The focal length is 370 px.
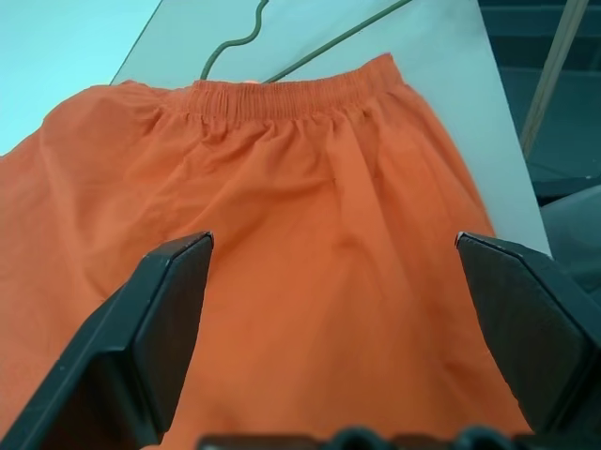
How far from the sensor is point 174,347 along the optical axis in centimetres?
7.3

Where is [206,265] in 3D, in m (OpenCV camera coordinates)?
(-0.025, 0.011, 0.097)

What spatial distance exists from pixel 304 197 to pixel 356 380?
0.349ft

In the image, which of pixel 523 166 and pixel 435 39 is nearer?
pixel 523 166

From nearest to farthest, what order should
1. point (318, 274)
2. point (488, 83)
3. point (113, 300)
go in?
1. point (113, 300)
2. point (318, 274)
3. point (488, 83)

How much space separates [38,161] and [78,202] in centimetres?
7.0

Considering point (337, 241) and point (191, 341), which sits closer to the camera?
point (191, 341)

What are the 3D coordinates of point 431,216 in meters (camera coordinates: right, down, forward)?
(0.068, -0.005, 0.192)

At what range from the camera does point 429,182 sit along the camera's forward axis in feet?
0.661

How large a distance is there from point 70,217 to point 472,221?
23.5 cm

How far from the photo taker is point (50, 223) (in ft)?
0.787

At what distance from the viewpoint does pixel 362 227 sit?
0.646ft

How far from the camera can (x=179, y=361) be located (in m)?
0.076

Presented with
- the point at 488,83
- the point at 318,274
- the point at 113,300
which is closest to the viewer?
the point at 113,300

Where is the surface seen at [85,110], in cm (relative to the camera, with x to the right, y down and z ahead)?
(-16.2, -8.7, 27.6)

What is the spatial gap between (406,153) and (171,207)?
14.3 cm

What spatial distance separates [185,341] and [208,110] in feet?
0.701

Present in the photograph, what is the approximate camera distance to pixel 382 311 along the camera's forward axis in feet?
0.574

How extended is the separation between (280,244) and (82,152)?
0.163 meters

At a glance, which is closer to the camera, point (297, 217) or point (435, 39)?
point (297, 217)

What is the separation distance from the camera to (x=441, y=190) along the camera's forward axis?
0.197m

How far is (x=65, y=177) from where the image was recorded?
0.814 ft

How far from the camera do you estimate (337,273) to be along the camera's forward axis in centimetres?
19.4
